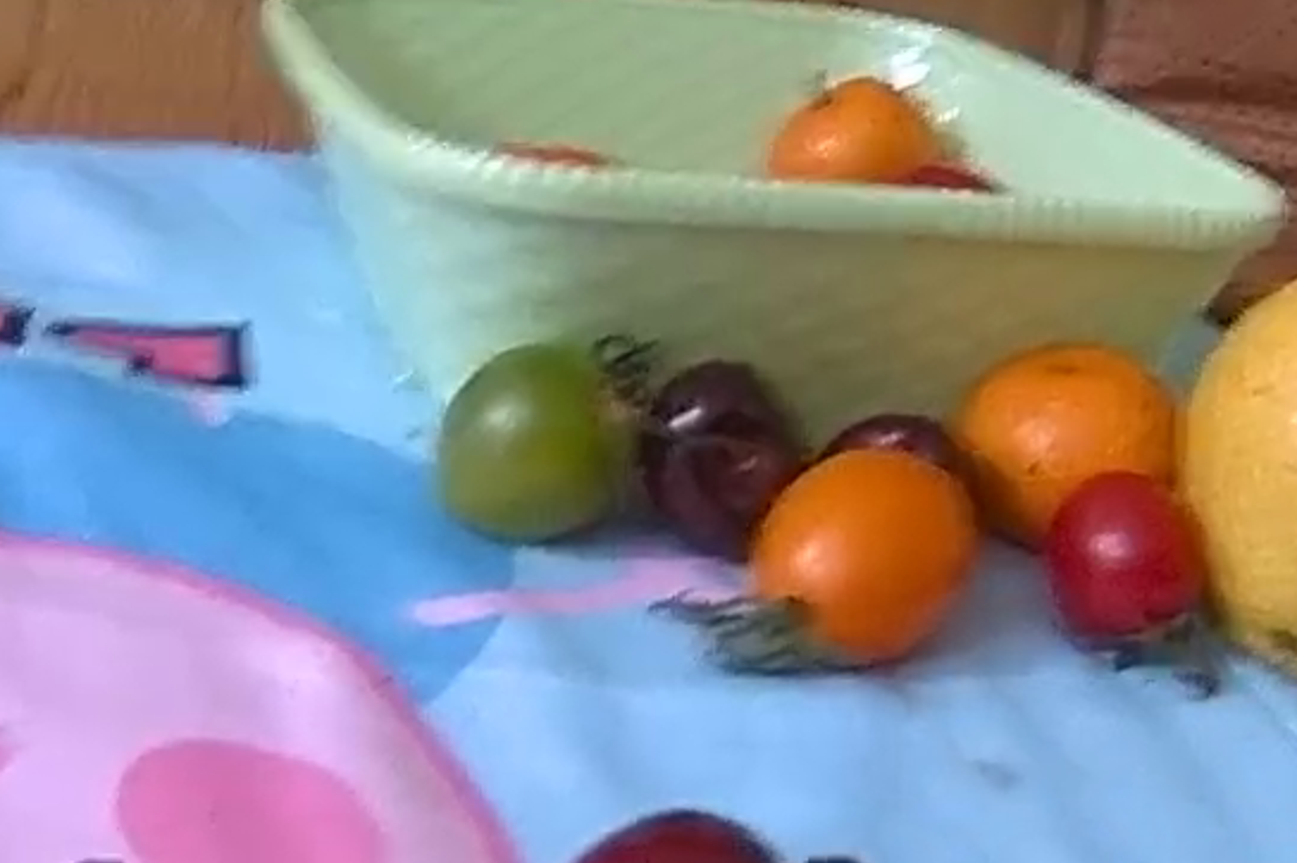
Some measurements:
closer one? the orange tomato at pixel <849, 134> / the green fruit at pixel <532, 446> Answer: The green fruit
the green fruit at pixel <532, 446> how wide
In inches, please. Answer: 1.1 in
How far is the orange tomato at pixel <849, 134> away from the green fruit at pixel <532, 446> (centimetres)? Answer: 16.9 cm
